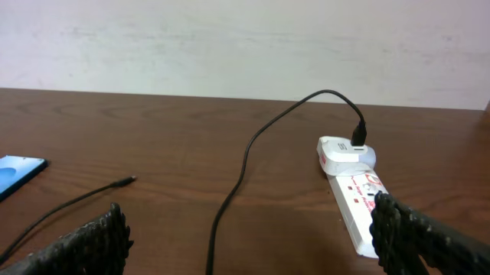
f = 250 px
What is the camera-relative position of the small black plug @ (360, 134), in m, with the axes x right, y down, z forward?
(0.158, -0.003, 0.333)
from the fingertips to the phone, what's the x, y, z offset in m? axes are x right, y down, z forward.
(-0.322, 0.012, 0.263)
